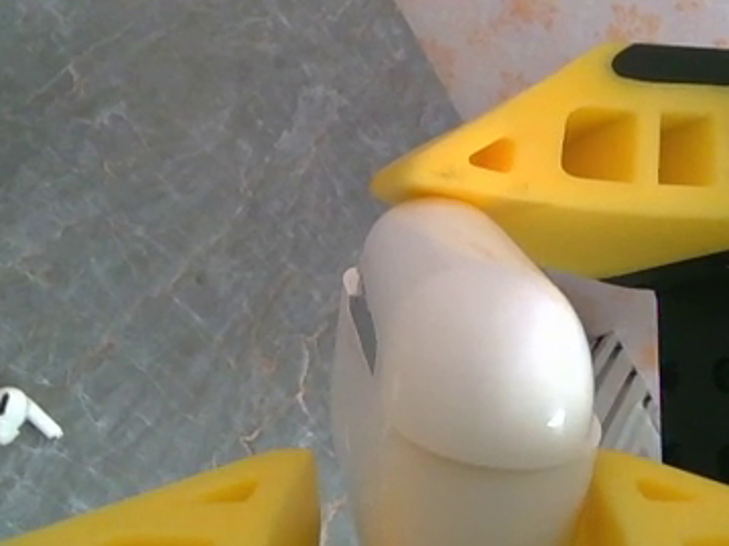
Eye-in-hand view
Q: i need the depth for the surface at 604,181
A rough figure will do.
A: 10 cm
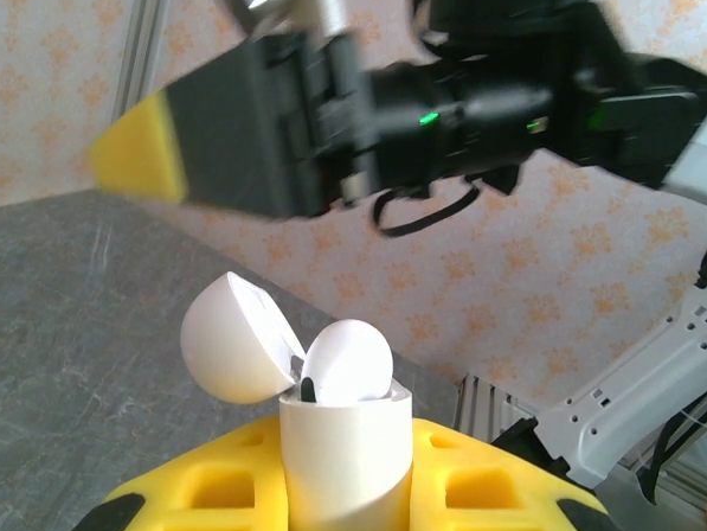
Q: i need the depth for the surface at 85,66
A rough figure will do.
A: 70 cm
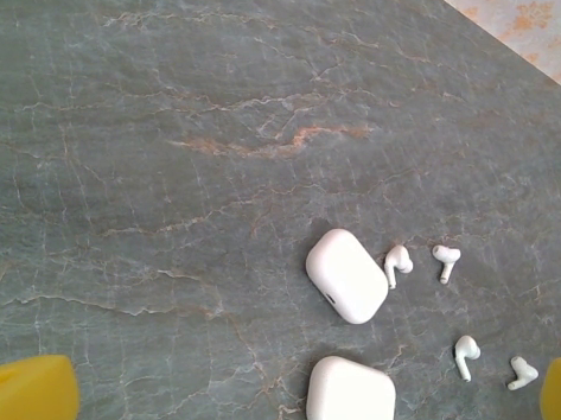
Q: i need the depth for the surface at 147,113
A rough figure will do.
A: 28 cm
